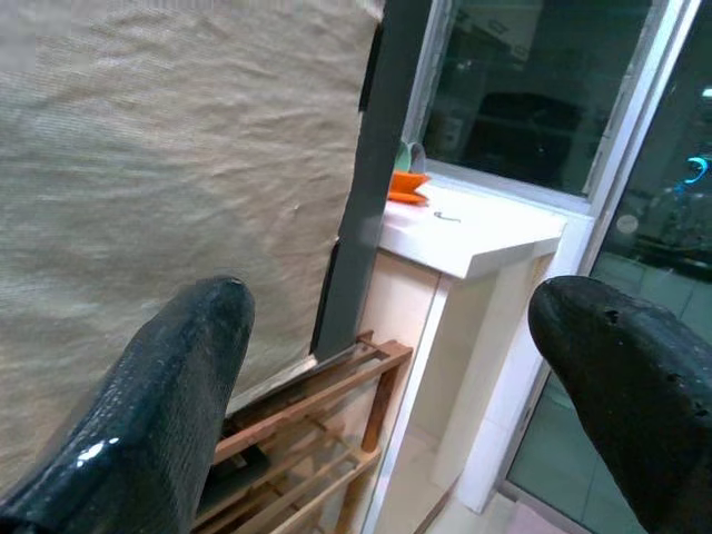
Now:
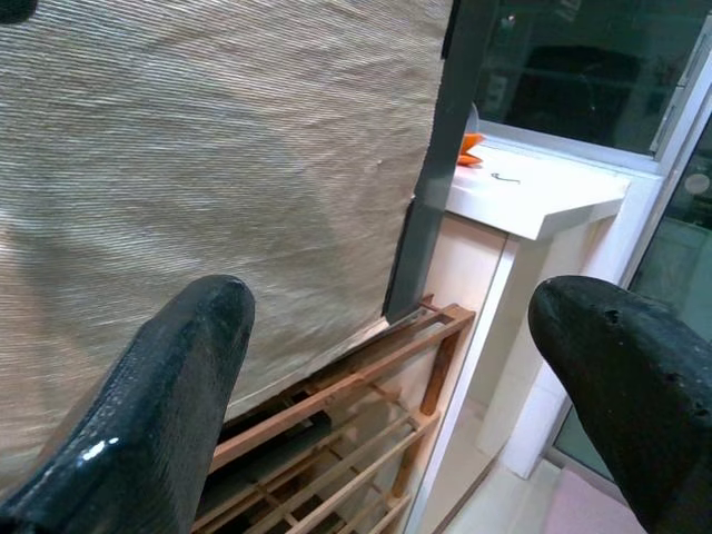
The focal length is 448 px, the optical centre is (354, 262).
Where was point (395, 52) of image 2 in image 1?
[308, 107]
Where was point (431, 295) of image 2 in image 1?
[370, 331]
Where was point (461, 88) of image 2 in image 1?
[384, 137]
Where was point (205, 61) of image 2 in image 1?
[100, 118]
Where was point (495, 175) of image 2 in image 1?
[438, 214]
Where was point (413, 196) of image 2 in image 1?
[337, 238]
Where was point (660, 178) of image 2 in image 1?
[592, 219]
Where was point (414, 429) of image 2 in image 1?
[354, 467]
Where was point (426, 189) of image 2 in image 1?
[356, 230]
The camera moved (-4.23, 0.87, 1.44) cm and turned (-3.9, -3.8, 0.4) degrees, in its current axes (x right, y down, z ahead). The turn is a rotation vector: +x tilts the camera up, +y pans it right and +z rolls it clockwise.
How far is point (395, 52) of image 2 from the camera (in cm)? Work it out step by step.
Match in image 1: (308, 107)
Lens distortion: small
With the camera's turn undone = (308, 107) rotated by (3.9, 3.8, -0.4) degrees = (336, 73)
Parallax in x = 336 - 395 = -59 px
Pixels from centre = 336 - 354 = -18 px
Depth = (focal length * move right - pixels from centre * move ahead) / parallax = (448 * (-4.23) - (-18) * 1.44) / (-59) = (-1895.04 - (-25.92)) / (-59) = -1869.12 / (-59) = 31.7 cm
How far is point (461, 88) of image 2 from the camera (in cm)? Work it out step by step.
Match in image 1: (384, 137)
Lens distortion: small
With the camera's turn undone = (384, 137) rotated by (3.9, 3.8, -0.4) degrees = (414, 102)
Parallax in x = 414 - 461 = -47 px
Pixels from centre = 414 - 354 = 60 px
Depth = (focal length * move right - pixels from centre * move ahead) / parallax = (448 * (-4.23) - 60 * 1.44) / (-47) = (-1895.04 - 86.4) / (-47) = -1981.44 / (-47) = 42.2 cm
